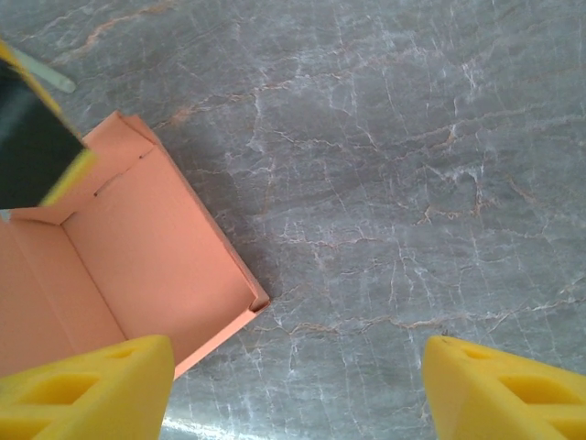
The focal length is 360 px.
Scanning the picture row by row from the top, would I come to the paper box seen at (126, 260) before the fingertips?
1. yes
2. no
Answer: 1
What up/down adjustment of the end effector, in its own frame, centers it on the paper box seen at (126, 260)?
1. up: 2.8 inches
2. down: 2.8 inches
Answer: 2
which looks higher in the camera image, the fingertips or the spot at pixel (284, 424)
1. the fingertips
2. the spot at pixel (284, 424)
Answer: 1
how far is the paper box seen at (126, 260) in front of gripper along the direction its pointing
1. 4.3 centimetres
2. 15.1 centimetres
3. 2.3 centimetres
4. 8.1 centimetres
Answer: 2
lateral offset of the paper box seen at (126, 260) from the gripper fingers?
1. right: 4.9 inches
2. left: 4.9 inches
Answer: 2
